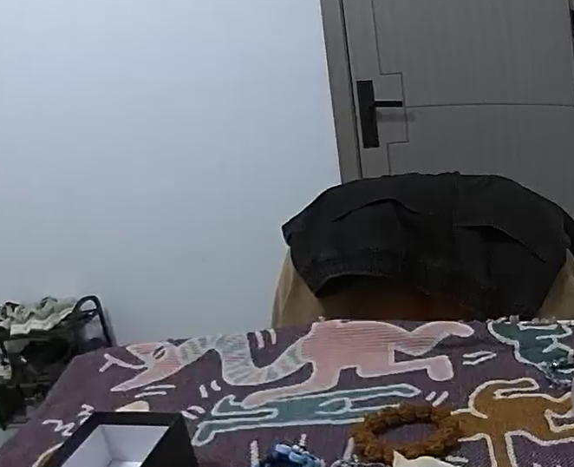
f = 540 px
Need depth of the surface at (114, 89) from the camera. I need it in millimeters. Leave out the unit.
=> 1905
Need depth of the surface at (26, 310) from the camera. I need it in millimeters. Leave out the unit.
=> 1989
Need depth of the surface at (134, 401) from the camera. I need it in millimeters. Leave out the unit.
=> 609
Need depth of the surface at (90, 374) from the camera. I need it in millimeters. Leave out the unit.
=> 697
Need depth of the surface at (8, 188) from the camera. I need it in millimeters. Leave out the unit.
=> 2055
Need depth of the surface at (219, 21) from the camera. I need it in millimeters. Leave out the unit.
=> 1804
